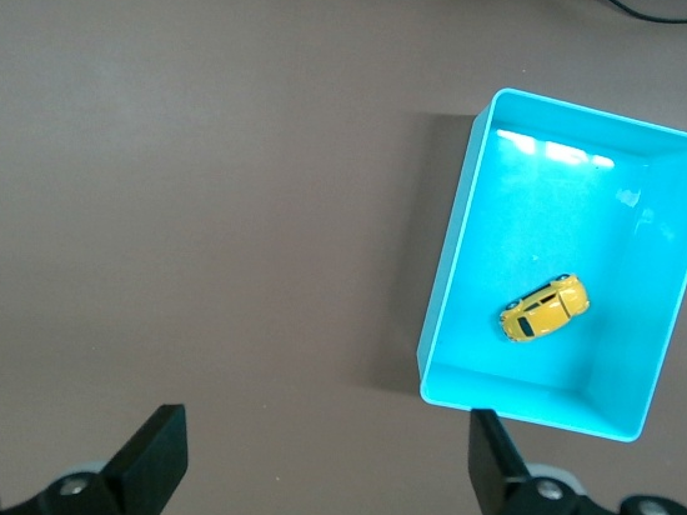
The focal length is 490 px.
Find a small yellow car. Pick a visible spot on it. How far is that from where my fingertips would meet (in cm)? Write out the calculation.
Where the fingertips would meet: pixel (332, 419), depth ≈ 16.4 cm
Small yellow car: pixel (537, 315), depth ≈ 55.7 cm
Ahead = object depth - fingertip depth = 55.7 - 16.4 = 39.3 cm
Right of the fingertips ≈ 21.1 cm
Down from the fingertips ≈ 2.4 cm
Distance = √(ahead² + right² + down²) = √(39.3² + 21.1² + 2.4²) = 44.7 cm
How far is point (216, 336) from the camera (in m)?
0.58
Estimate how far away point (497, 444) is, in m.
0.12
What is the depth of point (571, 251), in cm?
58.6
